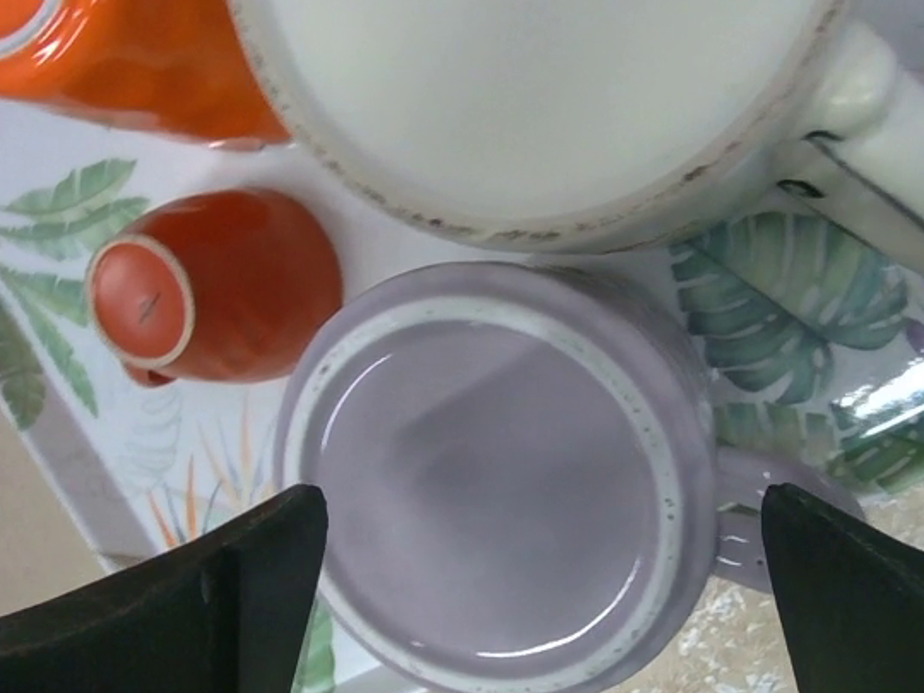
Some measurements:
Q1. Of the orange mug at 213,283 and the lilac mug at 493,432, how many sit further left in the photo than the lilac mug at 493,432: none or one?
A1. One.

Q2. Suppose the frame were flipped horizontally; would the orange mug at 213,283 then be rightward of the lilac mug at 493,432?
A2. Yes.

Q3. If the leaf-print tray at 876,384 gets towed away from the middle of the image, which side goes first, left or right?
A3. Right.

